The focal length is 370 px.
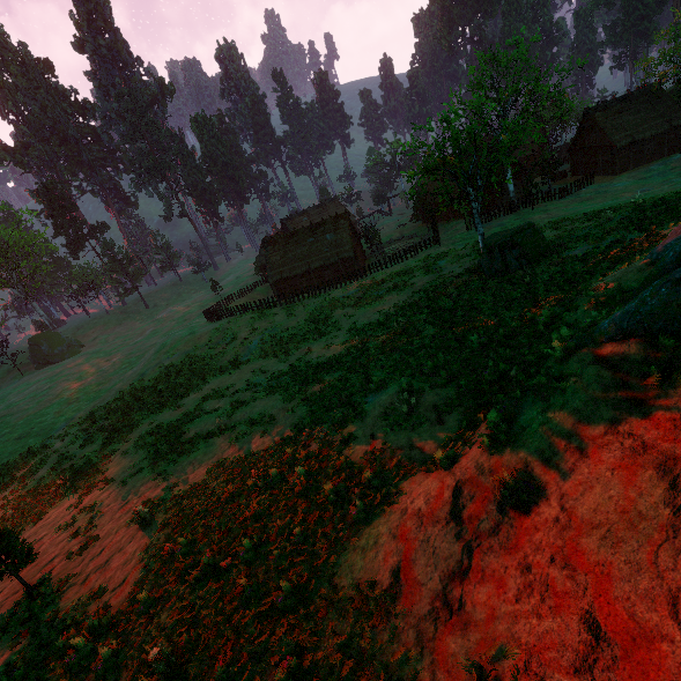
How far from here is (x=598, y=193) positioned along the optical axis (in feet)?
133

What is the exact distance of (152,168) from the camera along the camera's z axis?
6816 centimetres

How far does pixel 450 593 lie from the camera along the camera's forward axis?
5919mm

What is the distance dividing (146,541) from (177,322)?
49.0 meters

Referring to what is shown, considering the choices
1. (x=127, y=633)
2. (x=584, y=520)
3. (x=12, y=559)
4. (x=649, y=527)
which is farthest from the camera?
(x=12, y=559)

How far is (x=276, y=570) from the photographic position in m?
8.22

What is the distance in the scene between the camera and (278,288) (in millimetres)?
50680

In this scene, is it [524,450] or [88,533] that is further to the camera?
[88,533]

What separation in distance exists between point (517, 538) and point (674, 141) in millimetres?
58177

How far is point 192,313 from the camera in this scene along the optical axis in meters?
58.6

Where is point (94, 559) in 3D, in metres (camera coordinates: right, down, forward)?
(-8.99, 7.96, 13.37)

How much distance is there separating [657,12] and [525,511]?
341 feet

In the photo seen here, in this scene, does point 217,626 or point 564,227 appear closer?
point 217,626

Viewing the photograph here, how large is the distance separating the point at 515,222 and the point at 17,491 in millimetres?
45726

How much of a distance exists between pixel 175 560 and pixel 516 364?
11.5m

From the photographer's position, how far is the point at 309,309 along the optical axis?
35.6 m

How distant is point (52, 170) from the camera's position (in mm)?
76960

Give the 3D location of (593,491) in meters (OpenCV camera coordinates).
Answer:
(3.52, 2.11, 5.17)

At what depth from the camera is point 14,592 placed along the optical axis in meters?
13.3

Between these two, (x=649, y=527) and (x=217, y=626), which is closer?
(x=649, y=527)

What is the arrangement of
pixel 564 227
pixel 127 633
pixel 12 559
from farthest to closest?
pixel 564 227, pixel 12 559, pixel 127 633

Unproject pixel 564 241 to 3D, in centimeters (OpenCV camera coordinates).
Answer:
(1288, -572, 2142)

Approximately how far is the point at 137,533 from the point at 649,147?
60655mm
